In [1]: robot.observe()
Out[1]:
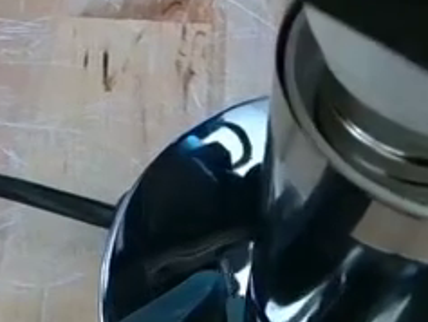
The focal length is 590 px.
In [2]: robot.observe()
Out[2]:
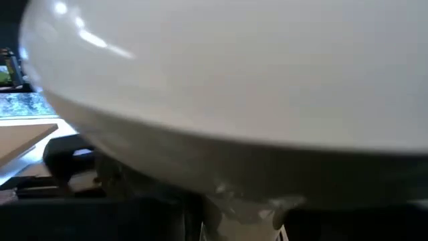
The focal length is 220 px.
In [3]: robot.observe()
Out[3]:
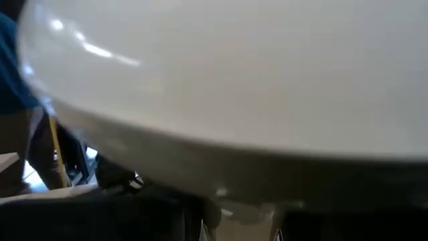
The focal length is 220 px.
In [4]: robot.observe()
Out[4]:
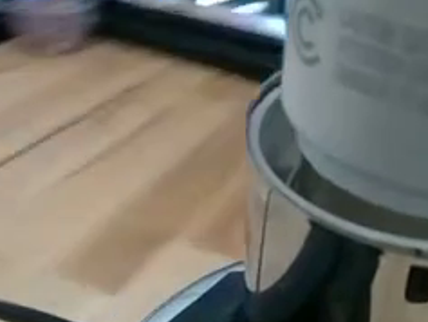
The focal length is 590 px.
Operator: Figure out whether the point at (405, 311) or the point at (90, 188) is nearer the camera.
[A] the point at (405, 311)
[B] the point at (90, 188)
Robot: [A] the point at (405, 311)
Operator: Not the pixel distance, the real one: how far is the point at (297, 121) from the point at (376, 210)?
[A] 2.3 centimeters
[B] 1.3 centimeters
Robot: [B] 1.3 centimeters
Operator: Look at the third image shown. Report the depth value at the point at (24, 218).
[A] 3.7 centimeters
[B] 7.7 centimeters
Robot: [A] 3.7 centimeters
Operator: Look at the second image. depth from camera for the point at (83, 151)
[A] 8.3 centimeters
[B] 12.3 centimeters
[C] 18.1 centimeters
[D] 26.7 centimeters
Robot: [B] 12.3 centimeters
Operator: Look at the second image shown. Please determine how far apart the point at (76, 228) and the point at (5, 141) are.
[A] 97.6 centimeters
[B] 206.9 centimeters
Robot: [A] 97.6 centimeters
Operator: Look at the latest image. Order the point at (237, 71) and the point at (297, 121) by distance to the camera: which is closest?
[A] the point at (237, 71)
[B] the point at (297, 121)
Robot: [B] the point at (297, 121)
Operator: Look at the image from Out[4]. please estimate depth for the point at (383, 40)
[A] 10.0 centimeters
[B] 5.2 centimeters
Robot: [B] 5.2 centimeters
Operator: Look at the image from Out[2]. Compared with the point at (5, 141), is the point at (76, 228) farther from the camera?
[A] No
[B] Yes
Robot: [A] No
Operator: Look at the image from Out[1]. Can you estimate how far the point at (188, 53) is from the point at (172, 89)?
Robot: 1.3 centimeters.
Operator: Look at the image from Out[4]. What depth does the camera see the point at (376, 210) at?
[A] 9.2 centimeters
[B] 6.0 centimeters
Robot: [B] 6.0 centimeters
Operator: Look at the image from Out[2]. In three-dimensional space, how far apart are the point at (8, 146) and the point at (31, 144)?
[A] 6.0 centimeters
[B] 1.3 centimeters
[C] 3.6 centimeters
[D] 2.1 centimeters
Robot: [A] 6.0 centimeters
